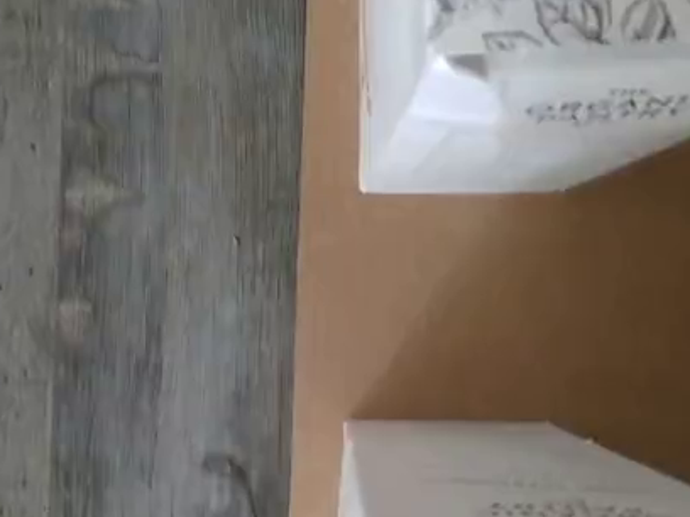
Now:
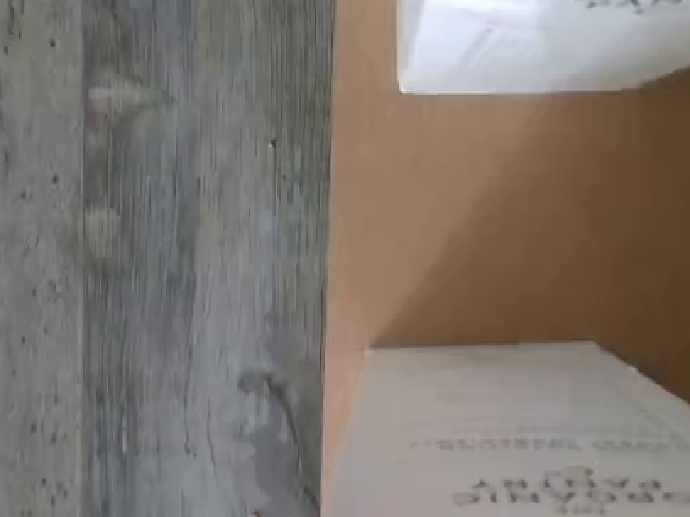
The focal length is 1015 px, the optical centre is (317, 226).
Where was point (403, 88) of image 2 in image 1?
[363, 188]
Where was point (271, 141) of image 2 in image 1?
[235, 235]
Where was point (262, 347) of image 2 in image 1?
[225, 429]
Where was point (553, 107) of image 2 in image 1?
[493, 206]
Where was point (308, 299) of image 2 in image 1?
[268, 384]
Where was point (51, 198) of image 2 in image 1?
[26, 289]
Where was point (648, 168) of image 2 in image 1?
[576, 260]
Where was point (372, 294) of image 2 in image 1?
[335, 374]
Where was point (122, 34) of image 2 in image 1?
[98, 139]
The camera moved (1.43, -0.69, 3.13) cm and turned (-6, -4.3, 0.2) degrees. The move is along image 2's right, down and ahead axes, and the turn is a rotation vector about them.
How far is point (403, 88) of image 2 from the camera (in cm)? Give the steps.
Match in image 1: (363, 188)
Lens distortion: small
With the camera's turn undone = (363, 188) rotated by (6, 4.3, -0.2) degrees = (440, 80)
Shift in x = 440 - 403 = 37 px
Pixels from centre = 440 - 317 = 123 px
Depth = (focal length × move right - pixels from centre × move ahead) / shift = (1015 × 1.43 - 123 × 3.13) / 37 = (1451.45 - 384.99) / 37 = 1066.46 / 37 = 28.8 cm
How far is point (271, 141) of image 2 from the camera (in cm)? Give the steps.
Match in image 1: (235, 235)
Lens distortion: small
With the camera's turn undone = (235, 235) rotated by (6, 4.3, -0.2) degrees = (311, 129)
Shift in x = 311 - 271 = 40 px
Pixels from centre = 311 - 317 = -6 px
Depth = (focal length × move right - pixels from centre × move ahead) / shift = (1015 × 1.43 - (-6) × 3.13) / 40 = (1451.45 - (-18.78)) / 40 = 1470.23 / 40 = 36.8 cm
